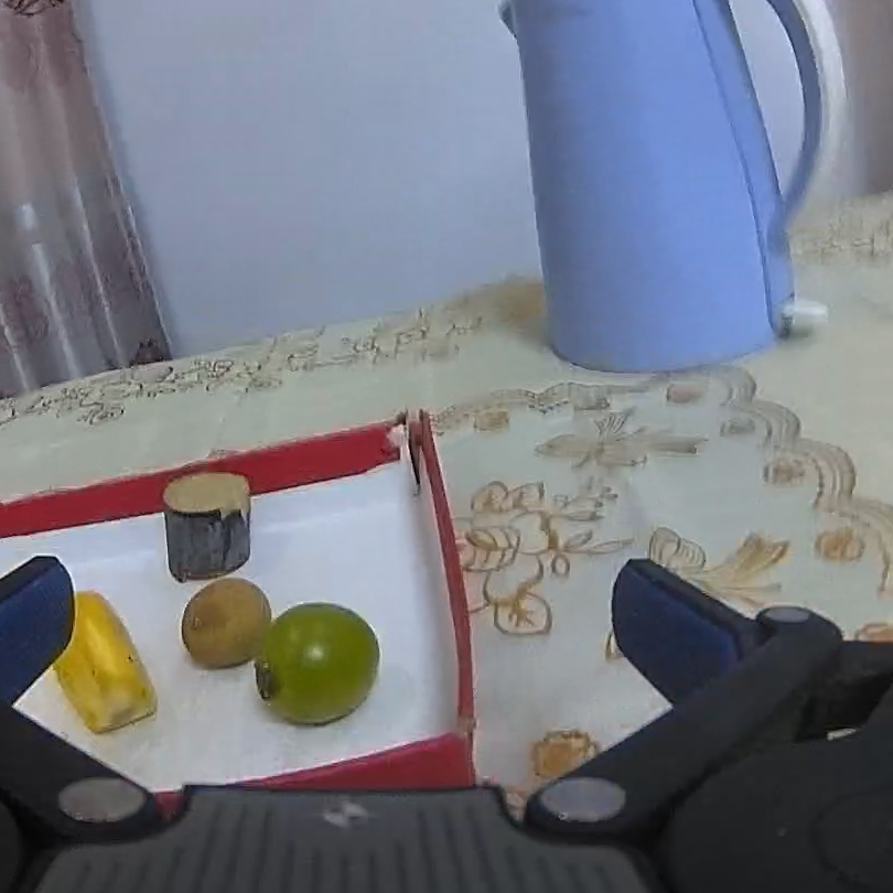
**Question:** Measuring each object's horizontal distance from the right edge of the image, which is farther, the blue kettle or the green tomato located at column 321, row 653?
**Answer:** the green tomato

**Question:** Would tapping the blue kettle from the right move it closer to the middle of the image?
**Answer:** yes

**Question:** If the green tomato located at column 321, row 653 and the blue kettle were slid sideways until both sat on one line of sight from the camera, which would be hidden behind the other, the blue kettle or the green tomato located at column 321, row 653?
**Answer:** the blue kettle

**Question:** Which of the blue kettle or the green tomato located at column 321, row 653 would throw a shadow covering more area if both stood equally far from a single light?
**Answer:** the blue kettle

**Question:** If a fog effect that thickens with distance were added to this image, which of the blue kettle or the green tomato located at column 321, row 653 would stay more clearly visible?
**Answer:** the green tomato

